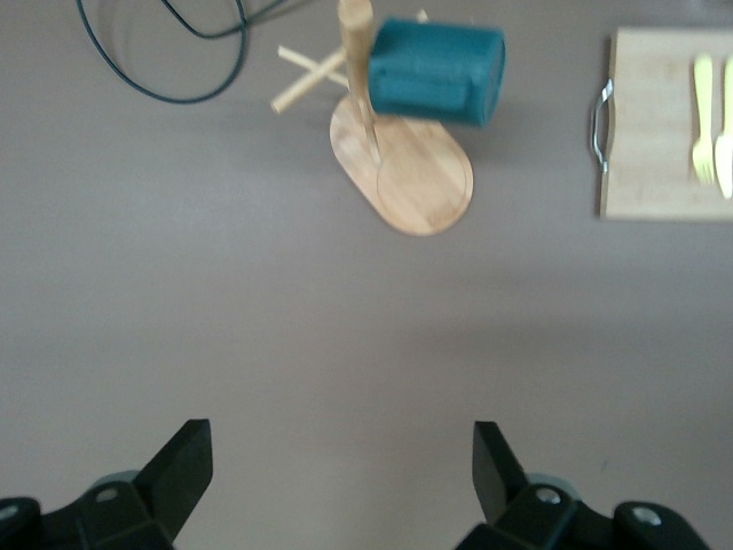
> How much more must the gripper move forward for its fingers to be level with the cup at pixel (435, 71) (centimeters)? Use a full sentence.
Along the gripper's pointing direction, the cup at pixel (435, 71) lies ahead of the fingertips by 19.7 centimeters.
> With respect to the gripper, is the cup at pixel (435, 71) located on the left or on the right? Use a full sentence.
The side of the gripper that the cup at pixel (435, 71) is on is the right.
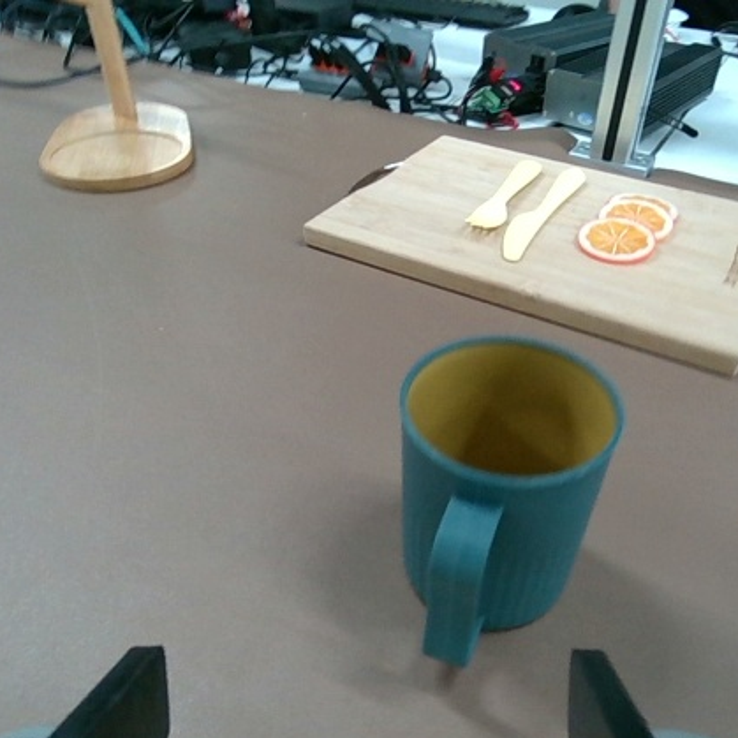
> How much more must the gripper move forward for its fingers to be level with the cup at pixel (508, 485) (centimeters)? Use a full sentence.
Along the gripper's pointing direction, the cup at pixel (508, 485) lies ahead of the fingertips by 6.5 centimeters.
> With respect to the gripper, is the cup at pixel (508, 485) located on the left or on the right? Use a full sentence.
The side of the gripper that the cup at pixel (508, 485) is on is the right.
